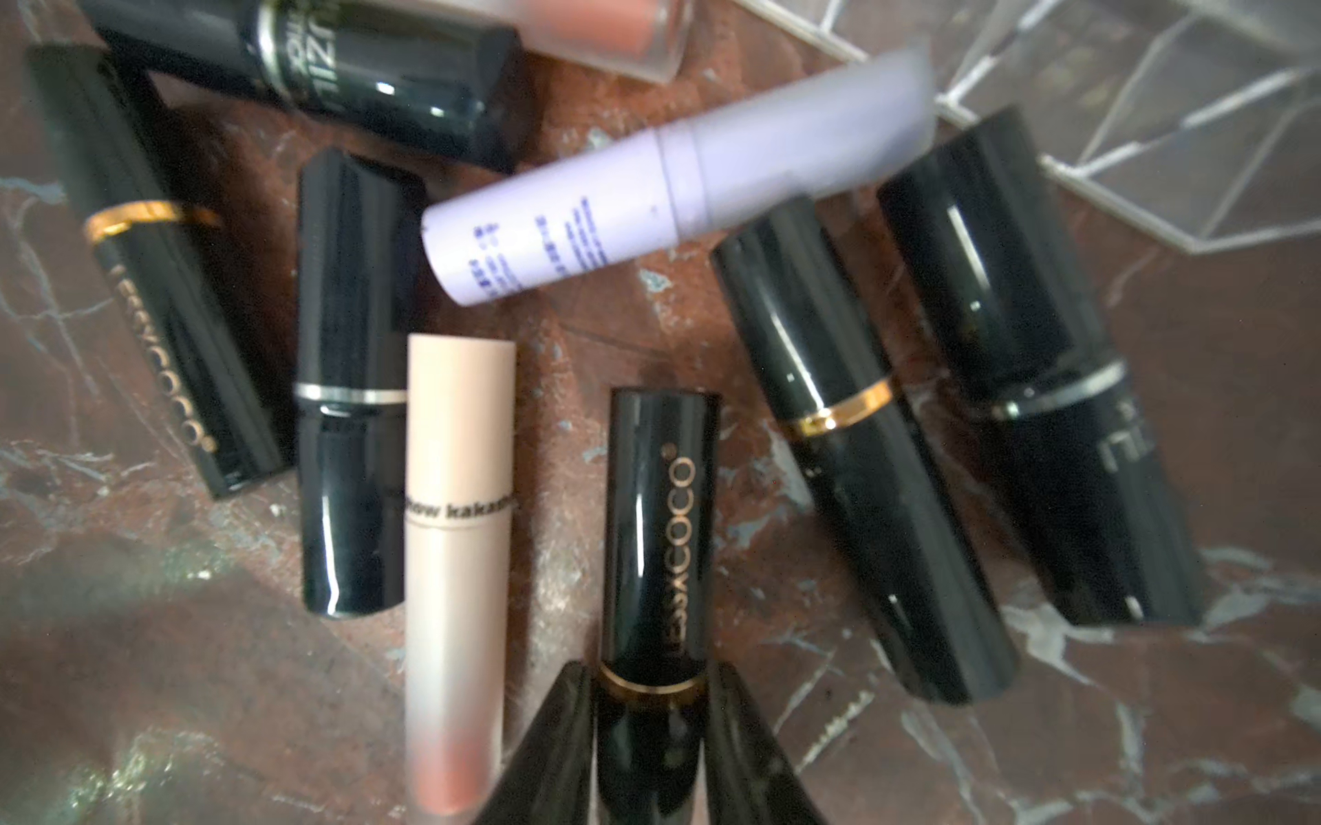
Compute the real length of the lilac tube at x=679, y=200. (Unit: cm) 8.1cm.
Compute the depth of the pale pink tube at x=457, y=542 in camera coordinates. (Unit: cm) 8.2cm.
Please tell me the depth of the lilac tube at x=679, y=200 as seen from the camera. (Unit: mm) 74mm.
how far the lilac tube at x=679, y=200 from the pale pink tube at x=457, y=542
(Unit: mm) 66mm.
